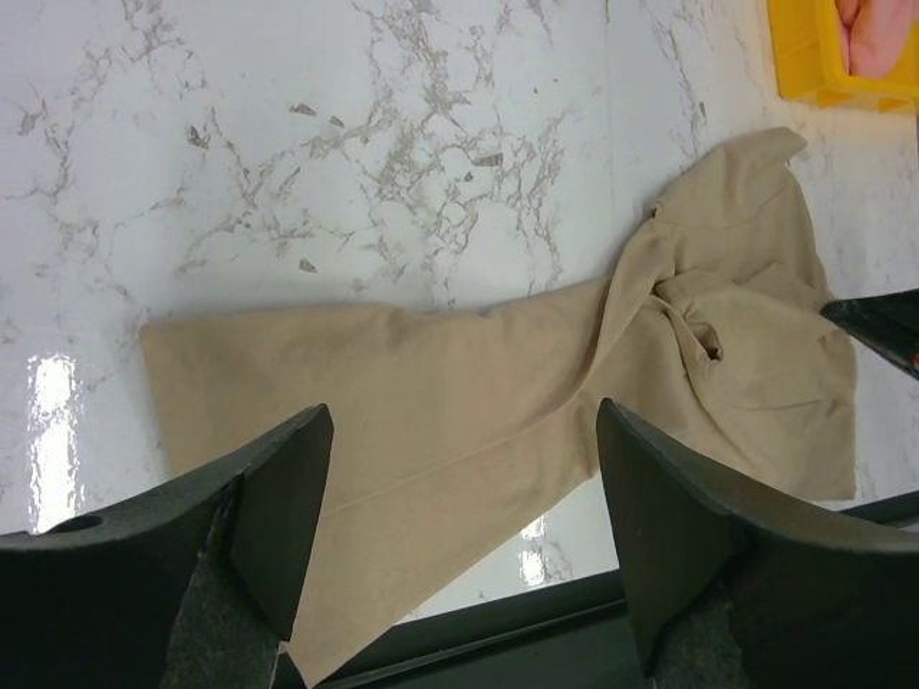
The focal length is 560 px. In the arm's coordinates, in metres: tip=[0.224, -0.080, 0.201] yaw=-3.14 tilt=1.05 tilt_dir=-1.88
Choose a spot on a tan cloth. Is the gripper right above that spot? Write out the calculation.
Tan cloth: at (464, 412)
Going straight down, the gripper lands at: (302, 407)
Offset right in the picture: about 0.104 m
Offset up in the picture: about -0.004 m
Picture right, in the arm's axes = (cos(yaw), sin(yaw)) = (cos(-3.14), sin(-3.14)) = (-1.000, -0.002)
Picture up, in the arm's axes = (-sin(yaw), cos(yaw)) = (0.002, -1.000)
Move = offset right * picture right + offset up * picture up = 0.104 * (-1.000, -0.002) + (-0.004) * (0.002, -1.000) = (-0.104, 0.004) m
Target = tip + move = (0.224, -0.080) + (-0.104, 0.004) = (0.120, -0.076) m
Distance to move = sqrt((-0.104)^2 + 0.004^2) = 0.104 m
Lined up (within 0.02 m)? 0.104 >= 0.02, so no
